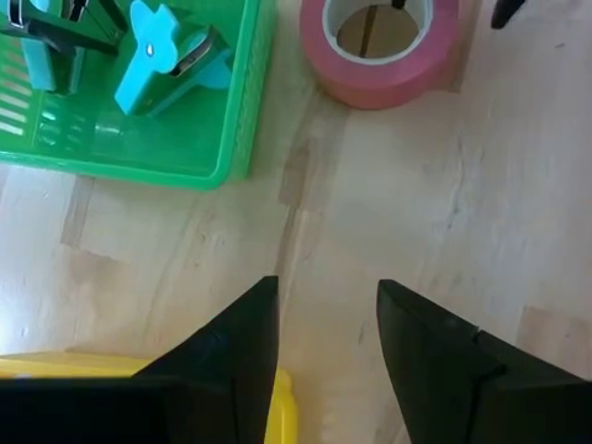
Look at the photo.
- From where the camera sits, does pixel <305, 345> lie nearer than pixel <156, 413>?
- No
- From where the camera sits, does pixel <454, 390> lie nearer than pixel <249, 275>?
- Yes
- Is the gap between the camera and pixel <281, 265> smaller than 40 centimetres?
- Yes
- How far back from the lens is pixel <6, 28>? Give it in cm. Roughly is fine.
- 16 centimetres
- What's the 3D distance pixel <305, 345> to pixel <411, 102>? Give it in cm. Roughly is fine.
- 12 centimetres
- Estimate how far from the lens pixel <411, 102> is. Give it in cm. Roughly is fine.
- 18 centimetres
